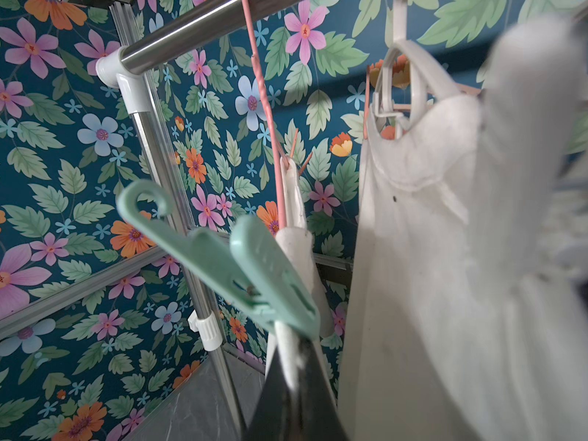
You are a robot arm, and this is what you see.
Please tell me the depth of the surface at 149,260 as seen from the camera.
Roughly 65.5 centimetres.
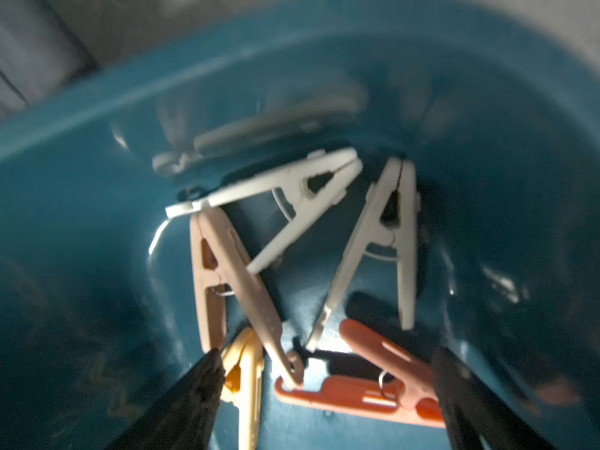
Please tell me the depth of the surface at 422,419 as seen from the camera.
Roughly 9.9 centimetres.
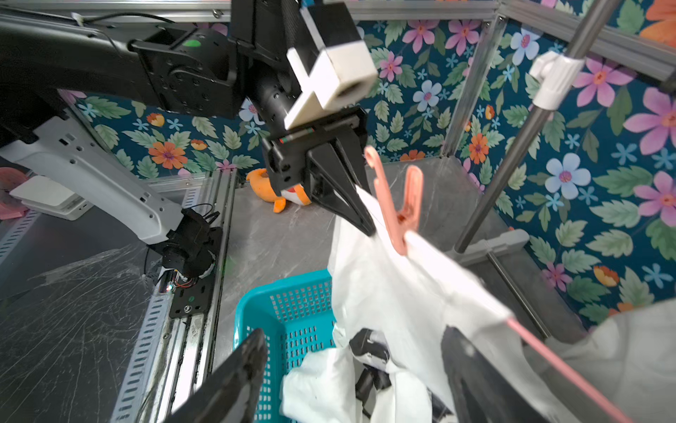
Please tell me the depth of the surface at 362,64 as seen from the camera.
Roughly 13.5 centimetres.
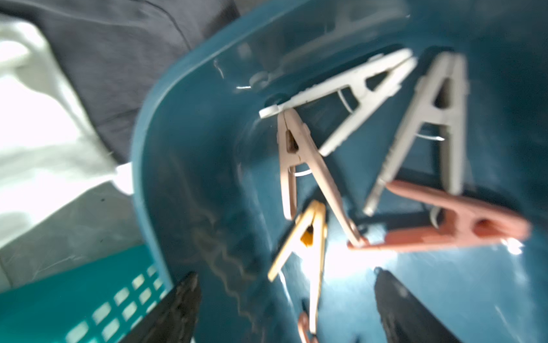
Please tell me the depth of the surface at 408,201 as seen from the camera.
Roughly 11.4 centimetres.
